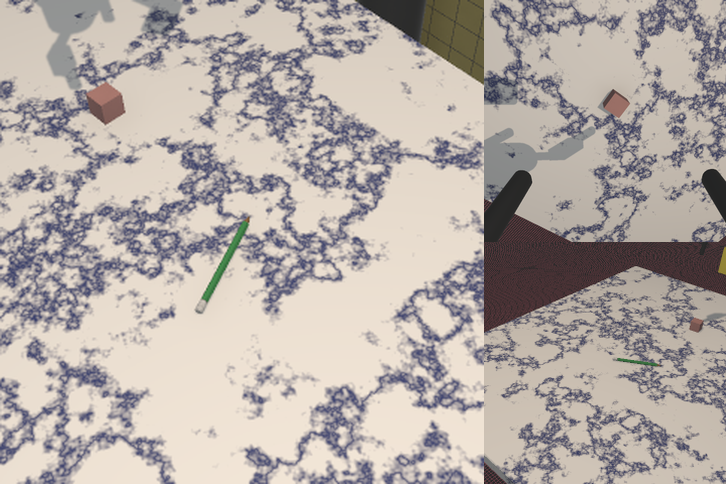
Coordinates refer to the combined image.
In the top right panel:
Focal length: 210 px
Looking at this photo, what's the depth of the block at [615, 103] in centimetres? Roughly is fine.
Answer:
31cm.
Looking at this photo, what's the depth of the point at [621, 2] in centimetres? Roughly is fine.
Answer:
28cm.
Looking at this photo, what's the depth of the point at [667, 28] in centimetres? Roughly is fine.
Answer:
30cm.
Looking at this photo, what's the depth of the point at [705, 29] in centimetres? Roughly is fine.
Answer:
30cm.
